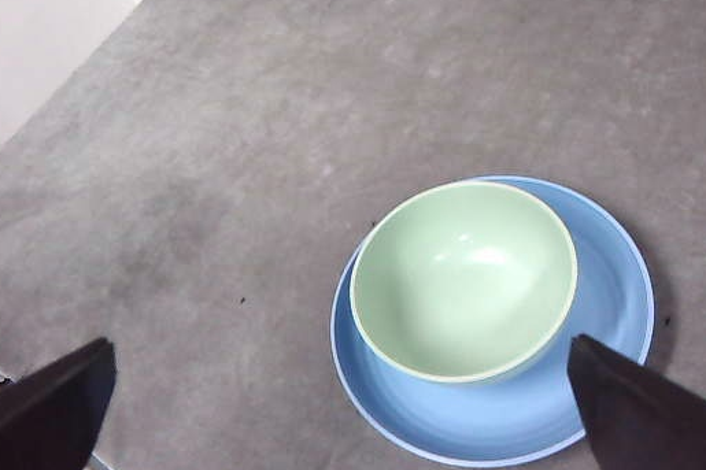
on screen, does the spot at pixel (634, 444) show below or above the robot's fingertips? Below.
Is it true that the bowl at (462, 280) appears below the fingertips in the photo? No.
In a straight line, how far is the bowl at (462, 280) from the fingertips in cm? Around 31.2cm.
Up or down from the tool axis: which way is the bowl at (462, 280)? Down.
